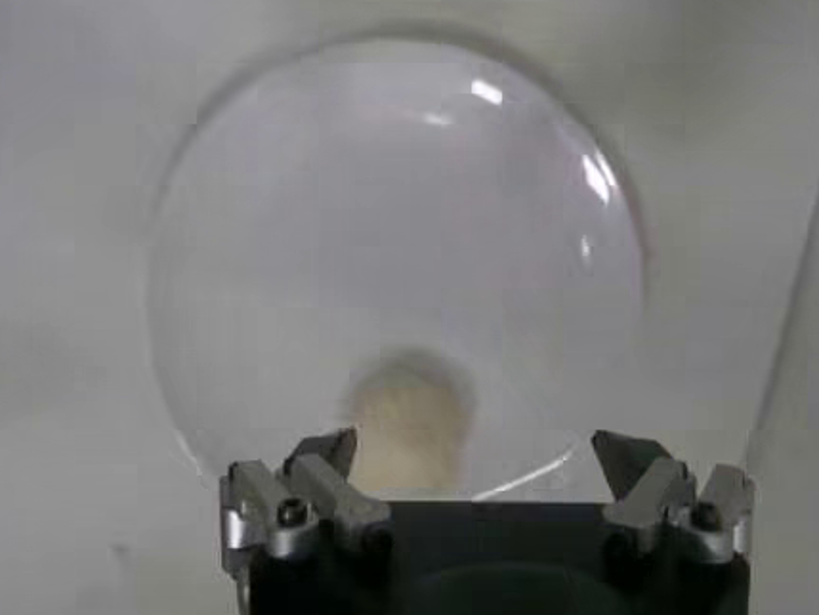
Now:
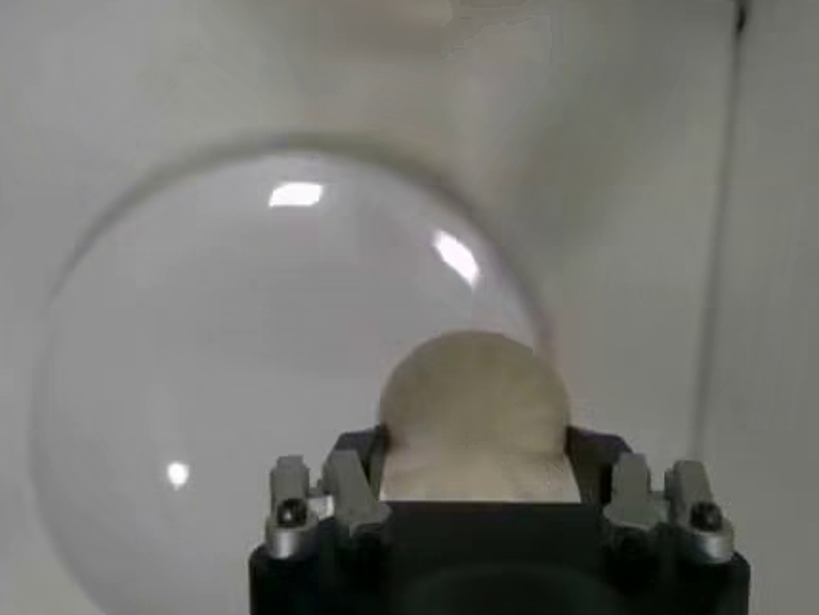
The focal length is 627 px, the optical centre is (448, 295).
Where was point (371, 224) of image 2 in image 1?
[483, 115]
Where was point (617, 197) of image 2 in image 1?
[730, 114]
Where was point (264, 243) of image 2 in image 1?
[372, 125]
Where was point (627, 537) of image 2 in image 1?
on the gripper
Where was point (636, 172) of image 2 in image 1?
[752, 89]
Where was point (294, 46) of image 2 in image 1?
out of view
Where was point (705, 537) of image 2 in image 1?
on the gripper
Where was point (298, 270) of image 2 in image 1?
[404, 158]
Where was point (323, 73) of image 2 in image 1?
out of view
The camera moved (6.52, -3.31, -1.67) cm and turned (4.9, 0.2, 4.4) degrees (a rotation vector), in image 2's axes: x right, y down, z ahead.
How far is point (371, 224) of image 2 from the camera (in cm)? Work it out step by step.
Same point in image 1: (483, 115)
Lens distortion: small
Corrected for the turn = (483, 115) rotated by (-4.9, -0.2, -4.4) degrees = (469, 170)
Shift in x = 469 - 371 = 98 px
Pixels from centre = 469 - 448 = 21 px
Depth = (focal length · move right - pixels from centre · move ahead) / shift = (627 · 6.52 - 21 · (-1.67)) / 98 = (4088.04 - (-35.07)) / 98 = 4123.11 / 98 = 42.1 cm
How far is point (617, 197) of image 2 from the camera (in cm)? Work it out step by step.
Same point in image 1: (730, 114)
Lens distortion: small
Corrected for the turn = (730, 114) rotated by (-4.9, -0.2, -4.4) degrees = (709, 151)
Shift in x = 709 - 617 = 92 px
Pixels from centre = 709 - 448 = 261 px
Depth = (focal length · move right - pixels from centre · move ahead) / shift = (627 · 6.52 - 261 · (-1.67)) / 92 = (4088.04 - (-435.87)) / 92 = 4523.91 / 92 = 49.2 cm
